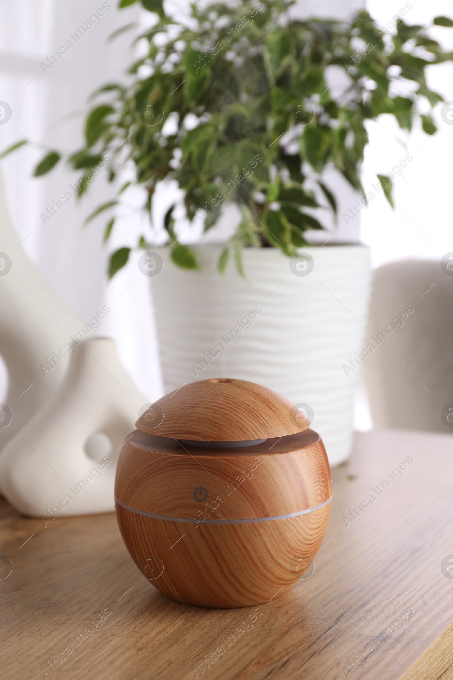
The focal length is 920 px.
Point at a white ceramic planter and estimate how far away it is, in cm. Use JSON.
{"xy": [274, 332], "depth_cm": 66.5}
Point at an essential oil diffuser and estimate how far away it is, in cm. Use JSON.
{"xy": [223, 494], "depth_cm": 43.4}
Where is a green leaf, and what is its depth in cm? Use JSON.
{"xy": [316, 145], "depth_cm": 64.2}
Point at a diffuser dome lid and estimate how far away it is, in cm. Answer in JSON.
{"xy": [222, 412], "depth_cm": 44.8}
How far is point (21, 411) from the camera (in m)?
0.629
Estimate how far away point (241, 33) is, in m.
0.658
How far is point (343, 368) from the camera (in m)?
0.700
